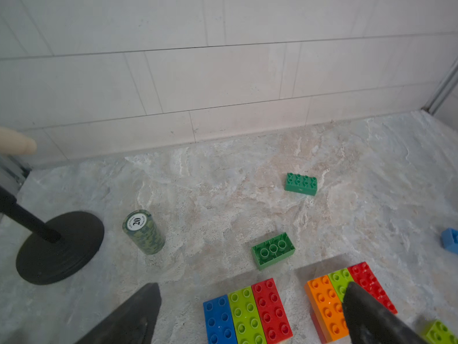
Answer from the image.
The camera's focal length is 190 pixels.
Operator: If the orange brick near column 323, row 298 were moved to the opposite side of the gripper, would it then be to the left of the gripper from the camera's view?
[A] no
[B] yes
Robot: B
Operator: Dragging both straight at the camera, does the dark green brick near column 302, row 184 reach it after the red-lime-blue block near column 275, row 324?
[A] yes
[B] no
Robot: A
